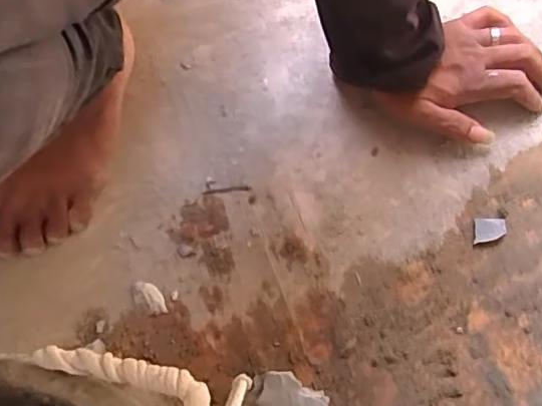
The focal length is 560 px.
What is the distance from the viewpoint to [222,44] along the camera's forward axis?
528 mm

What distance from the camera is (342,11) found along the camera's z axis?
40.8cm

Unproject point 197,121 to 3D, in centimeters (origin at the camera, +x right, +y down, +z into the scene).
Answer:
(-6.0, -6.9, 51.1)

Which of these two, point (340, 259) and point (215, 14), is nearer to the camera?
point (340, 259)

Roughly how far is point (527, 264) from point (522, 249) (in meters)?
0.01

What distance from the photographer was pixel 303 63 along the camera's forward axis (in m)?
0.51

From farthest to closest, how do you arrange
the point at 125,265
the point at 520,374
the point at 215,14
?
the point at 215,14, the point at 125,265, the point at 520,374

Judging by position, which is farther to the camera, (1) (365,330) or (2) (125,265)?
(2) (125,265)

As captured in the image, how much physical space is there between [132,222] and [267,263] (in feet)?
0.38

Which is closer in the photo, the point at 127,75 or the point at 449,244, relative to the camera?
the point at 449,244

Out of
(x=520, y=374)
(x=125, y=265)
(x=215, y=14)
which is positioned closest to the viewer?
(x=520, y=374)

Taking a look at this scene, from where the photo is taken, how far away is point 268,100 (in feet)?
1.66

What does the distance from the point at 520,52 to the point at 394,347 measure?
260mm

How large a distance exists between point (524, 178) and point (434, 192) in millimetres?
78

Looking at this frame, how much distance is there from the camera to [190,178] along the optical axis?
49.3 cm

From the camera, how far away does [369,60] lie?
1.398 feet

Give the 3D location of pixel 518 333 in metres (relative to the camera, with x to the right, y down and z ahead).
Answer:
(0.195, 0.103, 0.413)

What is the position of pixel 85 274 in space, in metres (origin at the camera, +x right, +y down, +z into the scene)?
(-0.146, 0.059, 0.483)

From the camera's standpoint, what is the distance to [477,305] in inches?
16.66

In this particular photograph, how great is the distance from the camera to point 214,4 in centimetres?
54.3

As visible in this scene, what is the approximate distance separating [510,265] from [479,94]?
14.2cm

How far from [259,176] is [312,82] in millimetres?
98

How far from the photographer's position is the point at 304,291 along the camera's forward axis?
448 millimetres
